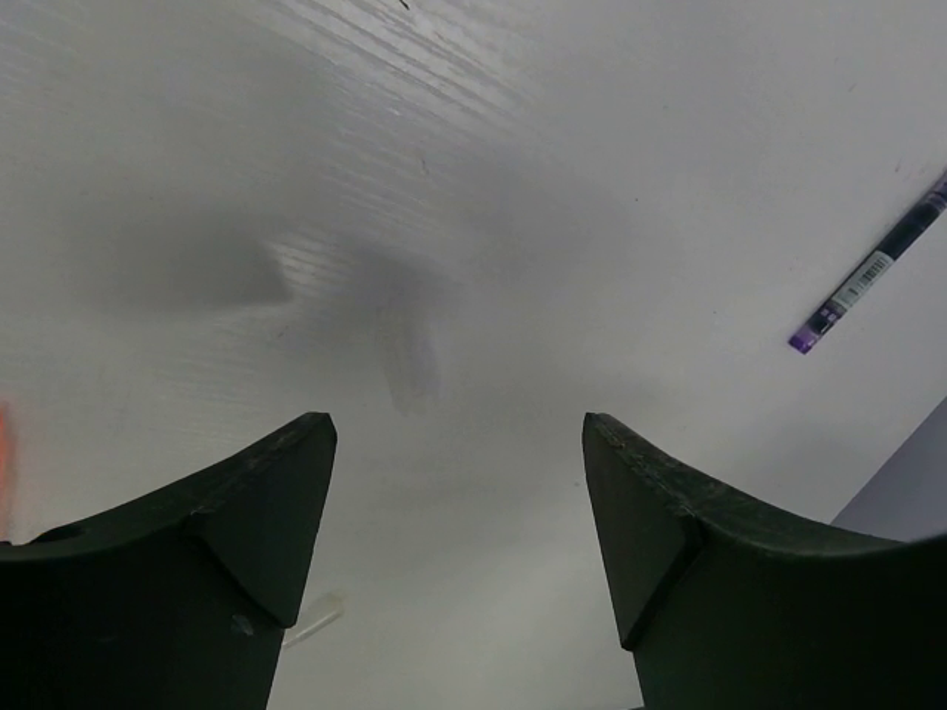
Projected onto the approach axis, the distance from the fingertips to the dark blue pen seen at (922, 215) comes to 14.0 cm.
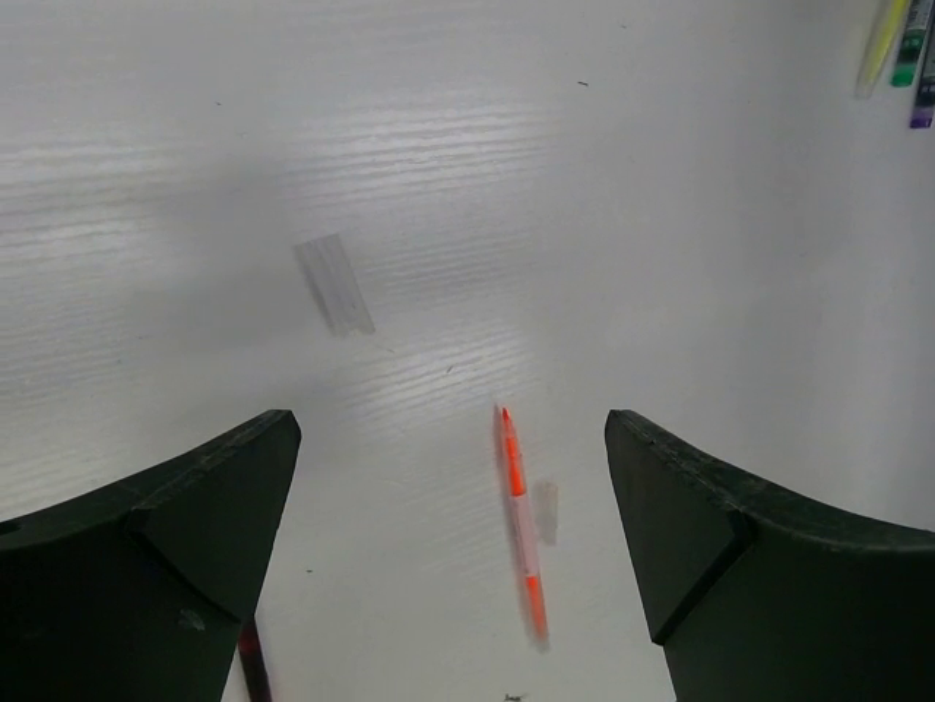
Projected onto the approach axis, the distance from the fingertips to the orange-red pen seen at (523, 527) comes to 3.5 cm.
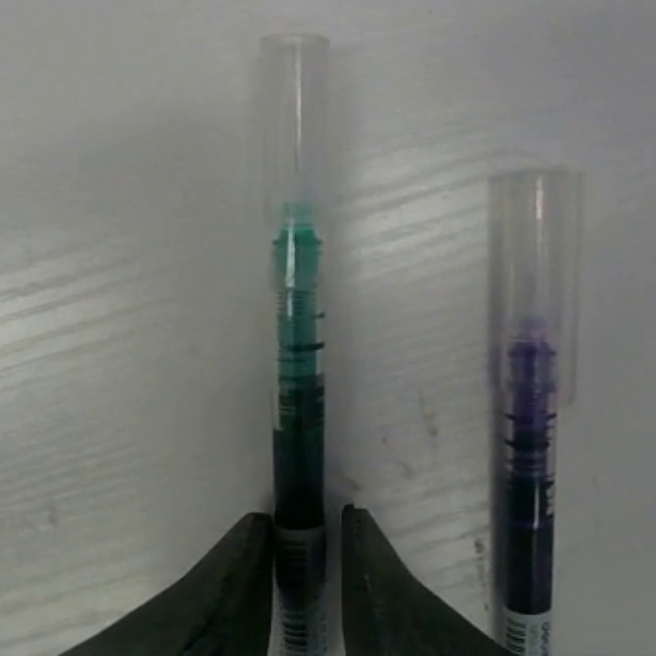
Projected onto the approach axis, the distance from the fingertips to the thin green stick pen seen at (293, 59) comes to 5.6 cm.
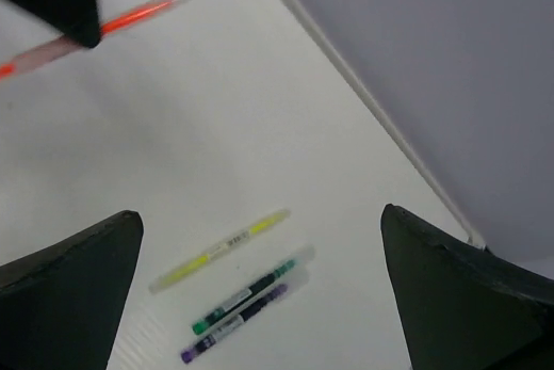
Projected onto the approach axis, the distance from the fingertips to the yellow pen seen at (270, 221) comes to 13.9 cm.
